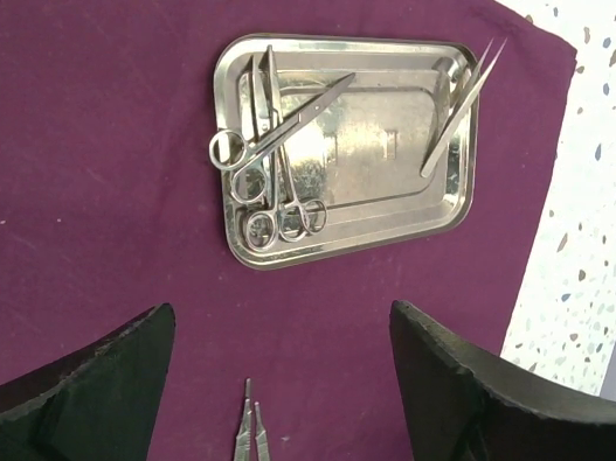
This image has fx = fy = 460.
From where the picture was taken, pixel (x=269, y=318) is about 36.3 cm away.
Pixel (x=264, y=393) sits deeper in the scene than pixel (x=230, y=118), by 6.5 cm.
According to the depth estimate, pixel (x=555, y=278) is 55.9 cm from the camera.
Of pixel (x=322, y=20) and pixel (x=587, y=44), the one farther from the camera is pixel (x=587, y=44).
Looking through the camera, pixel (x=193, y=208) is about 31.3 cm away.
